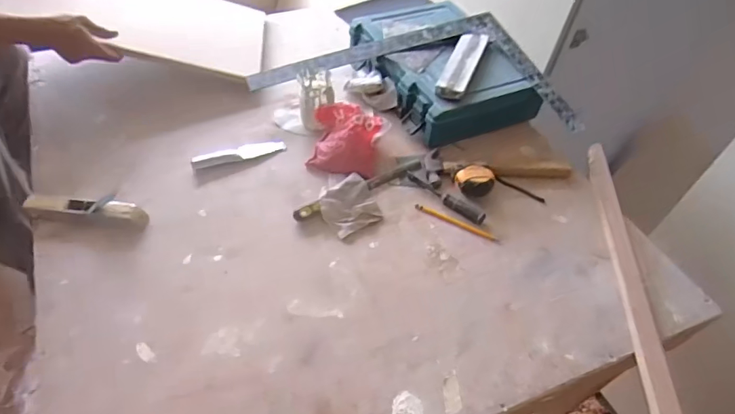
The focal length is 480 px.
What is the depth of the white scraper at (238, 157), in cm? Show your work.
Endpoints: (191, 164), (285, 144)
True span ≈ 20.0 cm
Apparent span = sqrt((285 - 191)^2 + (164 - 144)^2) = 96 px
Distance = focal length * true span / apparent span = 480 * 20.0 / 96 = 100.0 cm
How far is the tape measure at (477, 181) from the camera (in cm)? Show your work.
Endpoints: (453, 178), (495, 178)
True span ≈ 8.3 cm
Apparent span = 495 - 453 = 42 px
Distance = focal length * true span / apparent span = 480 * 8.3 / 42 = 94.9 cm
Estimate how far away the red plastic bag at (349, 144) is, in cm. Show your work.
Endpoints: (352, 102), (340, 173)
True span ≈ 14.7 cm
Apparent span = sqrt((352 - 340)^2 + (173 - 102)^2) = 72 px
Distance = focal length * true span / apparent span = 480 * 14.7 / 72 = 98.0 cm
